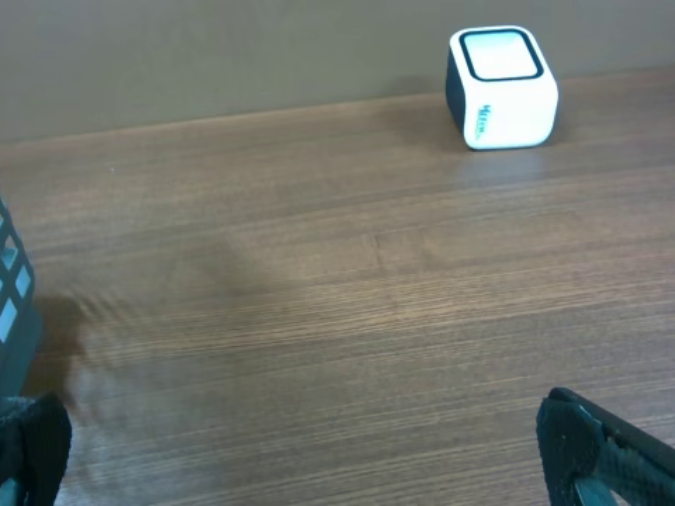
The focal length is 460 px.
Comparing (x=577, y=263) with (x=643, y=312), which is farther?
(x=577, y=263)

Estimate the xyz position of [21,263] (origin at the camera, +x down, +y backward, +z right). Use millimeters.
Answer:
(7, -272, -199)

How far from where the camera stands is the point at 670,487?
0.216 ft

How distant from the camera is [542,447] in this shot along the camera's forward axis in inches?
3.71

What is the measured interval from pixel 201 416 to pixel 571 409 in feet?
0.709

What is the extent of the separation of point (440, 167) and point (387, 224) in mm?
108

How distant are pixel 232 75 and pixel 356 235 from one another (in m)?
0.301

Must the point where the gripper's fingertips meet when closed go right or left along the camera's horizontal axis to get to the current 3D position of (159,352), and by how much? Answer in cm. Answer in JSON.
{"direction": "left", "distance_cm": 10.9}

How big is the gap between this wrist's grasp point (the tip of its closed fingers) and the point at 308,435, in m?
0.164

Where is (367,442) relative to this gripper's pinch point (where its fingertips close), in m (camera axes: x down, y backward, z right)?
(0.066, -0.148, 0.023)

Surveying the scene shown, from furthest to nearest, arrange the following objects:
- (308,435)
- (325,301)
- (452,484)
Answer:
(325,301), (308,435), (452,484)

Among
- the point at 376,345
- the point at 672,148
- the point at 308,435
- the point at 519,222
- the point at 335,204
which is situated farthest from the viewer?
the point at 672,148

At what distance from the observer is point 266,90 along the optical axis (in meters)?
0.568

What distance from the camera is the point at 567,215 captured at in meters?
0.389

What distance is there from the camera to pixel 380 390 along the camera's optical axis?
266 millimetres

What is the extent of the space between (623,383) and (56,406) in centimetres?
28.6

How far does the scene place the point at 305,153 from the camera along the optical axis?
0.489 m

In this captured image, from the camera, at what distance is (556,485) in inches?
3.51

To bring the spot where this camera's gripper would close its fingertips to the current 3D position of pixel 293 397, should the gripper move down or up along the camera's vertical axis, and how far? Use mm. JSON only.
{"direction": "down", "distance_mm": 50}

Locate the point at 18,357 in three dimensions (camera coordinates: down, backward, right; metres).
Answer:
(0.063, -0.261, -0.193)

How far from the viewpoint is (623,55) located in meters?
0.615

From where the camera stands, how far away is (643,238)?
36.4 cm

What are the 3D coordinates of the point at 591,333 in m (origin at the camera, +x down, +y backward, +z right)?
(0.050, -0.294, 0.158)

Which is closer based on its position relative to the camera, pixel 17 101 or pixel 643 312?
pixel 643 312

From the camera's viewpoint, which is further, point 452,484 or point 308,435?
point 308,435

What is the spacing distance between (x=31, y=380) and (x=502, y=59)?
496 mm

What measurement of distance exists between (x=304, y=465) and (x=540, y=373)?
14.6 cm
